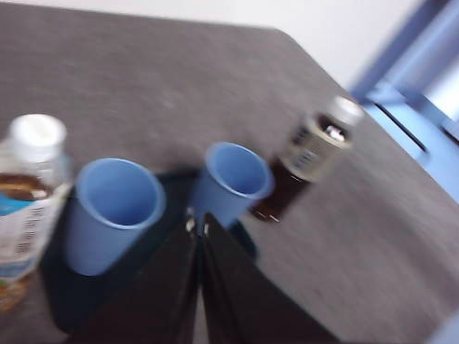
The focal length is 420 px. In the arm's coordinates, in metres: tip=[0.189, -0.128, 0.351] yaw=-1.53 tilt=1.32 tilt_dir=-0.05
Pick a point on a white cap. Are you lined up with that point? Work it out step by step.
White cap: at (36, 134)
Where the gripper would land if it went straight down: below the picture
Offset right in the picture ≈ -0.076 m
Offset up in the picture ≈ 0.143 m
Picture right, in the arm's axes = (cos(yaw), sin(yaw)) = (cos(-1.53), sin(-1.53)) = (0.041, -0.999)
Picture up, in the arm's axes = (-sin(yaw), cos(yaw)) = (0.999, 0.041)
Move = offset right × picture right + offset up × picture up = -0.076 × (0.041, -0.999) + 0.143 × (0.999, 0.041) = (0.140, 0.082) m
Goal = tip + move = (0.189, -0.128) + (0.140, 0.082) = (0.329, -0.046) m
Length of the move = √(0.140² + 0.082²) = 0.162 m
Lined up (within 0.02 m)? 0.162 ≥ 0.02, so no
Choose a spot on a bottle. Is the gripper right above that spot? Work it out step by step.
Bottle: at (21, 175)
Where the gripper would land if it went straight down: below the picture
Offset right in the picture ≈ -0.078 m
Offset up in the picture ≈ 0.130 m
Picture right, in the arm's axes = (cos(yaw), sin(yaw)) = (cos(-1.53), sin(-1.53)) = (0.041, -0.999)
Picture up, in the arm's axes = (-sin(yaw), cos(yaw)) = (0.999, 0.041)
Move = offset right × picture right + offset up × picture up = -0.078 × (0.041, -0.999) + 0.130 × (0.999, 0.041) = (0.127, 0.083) m
Goal = tip + move = (0.189, -0.128) + (0.127, 0.083) = (0.316, -0.045) m
Length of the move = √(0.127² + 0.083²) = 0.152 m
Lined up (within 0.02 m)? 0.152 ≥ 0.02, so no
